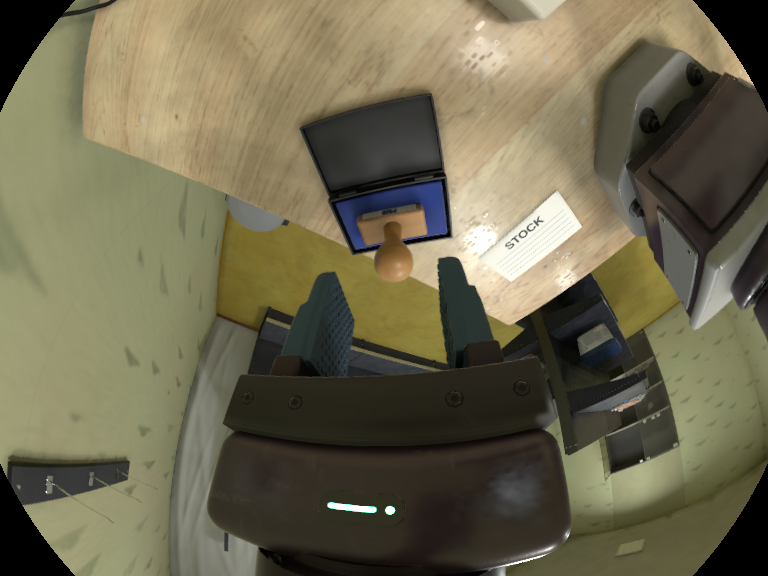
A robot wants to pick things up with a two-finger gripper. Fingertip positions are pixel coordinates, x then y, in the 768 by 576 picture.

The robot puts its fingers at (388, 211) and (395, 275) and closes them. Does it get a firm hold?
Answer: Yes

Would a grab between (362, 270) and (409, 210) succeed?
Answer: Yes

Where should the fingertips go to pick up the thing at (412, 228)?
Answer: [[369, 266], [430, 250]]

